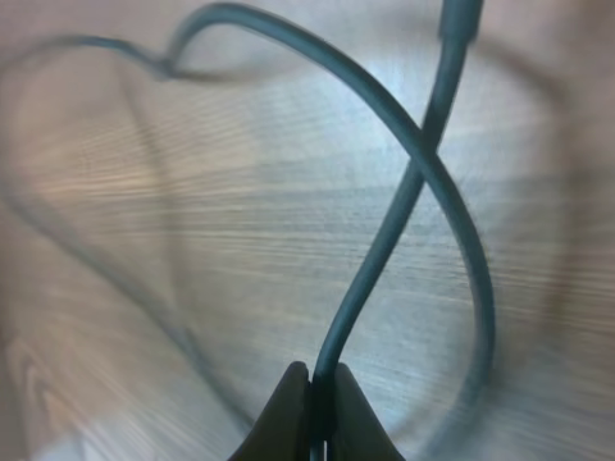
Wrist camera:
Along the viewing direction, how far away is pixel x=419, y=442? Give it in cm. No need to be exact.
approx. 12 cm
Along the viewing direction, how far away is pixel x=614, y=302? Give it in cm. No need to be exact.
approx. 8 cm
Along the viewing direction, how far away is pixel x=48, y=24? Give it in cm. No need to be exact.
approx. 27 cm
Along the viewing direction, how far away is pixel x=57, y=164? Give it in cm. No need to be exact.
approx. 31 cm
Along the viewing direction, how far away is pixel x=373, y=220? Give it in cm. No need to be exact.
approx. 12 cm
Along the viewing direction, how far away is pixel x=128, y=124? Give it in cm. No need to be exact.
approx. 21 cm
